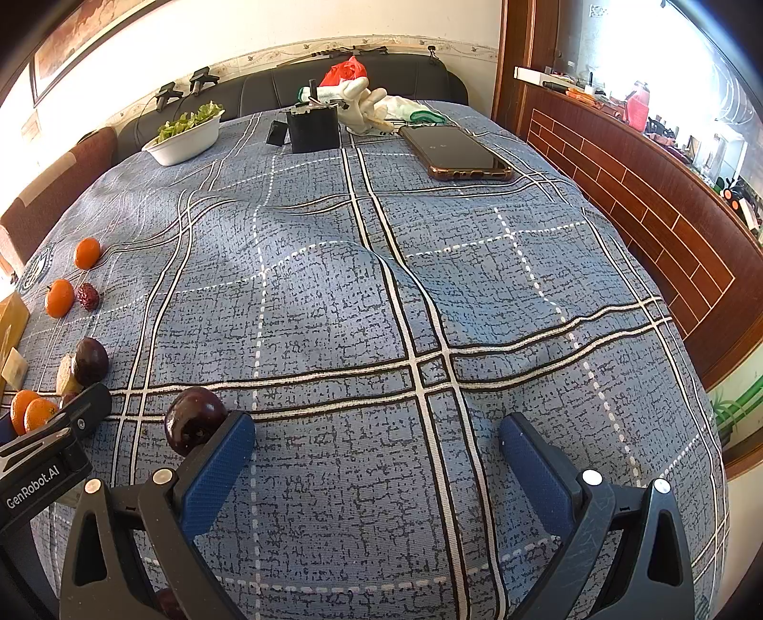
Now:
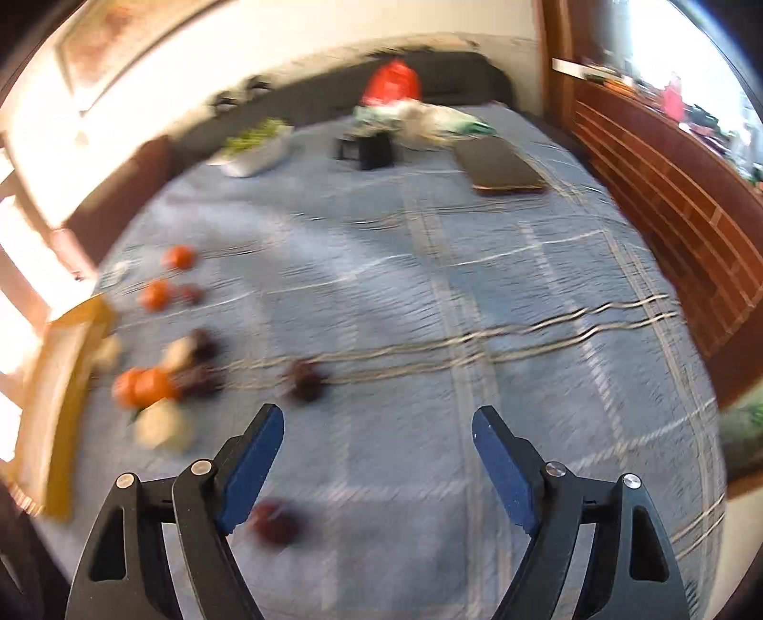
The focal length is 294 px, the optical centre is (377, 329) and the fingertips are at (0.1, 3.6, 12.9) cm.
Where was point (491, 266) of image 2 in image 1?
[456, 259]
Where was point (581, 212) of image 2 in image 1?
[556, 201]
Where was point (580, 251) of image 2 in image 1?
[564, 243]
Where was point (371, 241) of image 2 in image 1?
[298, 225]
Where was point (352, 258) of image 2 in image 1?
[272, 247]
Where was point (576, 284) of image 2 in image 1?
[565, 283]
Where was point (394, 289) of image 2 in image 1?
[325, 287]
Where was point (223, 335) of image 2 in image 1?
[112, 351]
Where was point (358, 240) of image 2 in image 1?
[282, 225]
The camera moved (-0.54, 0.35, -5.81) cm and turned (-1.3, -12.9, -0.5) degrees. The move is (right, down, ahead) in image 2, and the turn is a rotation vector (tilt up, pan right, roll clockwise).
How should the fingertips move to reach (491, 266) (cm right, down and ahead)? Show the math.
In image 1: (456, 259)
Lens distortion: too large to triangulate
Depth: about 20.3 cm
Right of the camera: about 8.5 cm
Down from the camera: about -4.7 cm
Offset = (right, down, depth) - fingertips = (8.5, -4.7, 20.3) - (0.1, 3.6, 12.9) = (8.4, -8.3, 7.4) cm
Between the fingers? no
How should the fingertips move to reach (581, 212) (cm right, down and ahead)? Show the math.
In image 1: (556, 201)
Lens distortion: too large to triangulate
Depth: about 20.1 cm
Right of the camera: about 18.3 cm
Down from the camera: about -10.5 cm
Offset = (right, down, depth) - fingertips = (18.3, -10.5, 20.1) - (0.1, 3.6, 12.9) = (18.2, -14.1, 7.2) cm
Between the fingers? no
